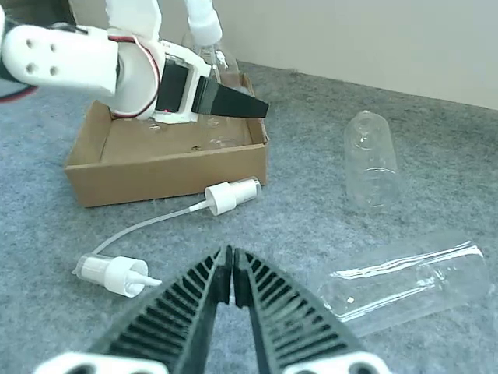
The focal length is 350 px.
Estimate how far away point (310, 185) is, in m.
0.296
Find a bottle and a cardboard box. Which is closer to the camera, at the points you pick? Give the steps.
Bottle: pixel (372, 175), depth ~ 29.8 cm
Cardboard box: pixel (152, 160), depth ~ 26.2 cm
Comparison: 26.2 < 29.8
Closer to the camera: cardboard box
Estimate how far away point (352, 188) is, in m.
0.288
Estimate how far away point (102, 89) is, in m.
0.180
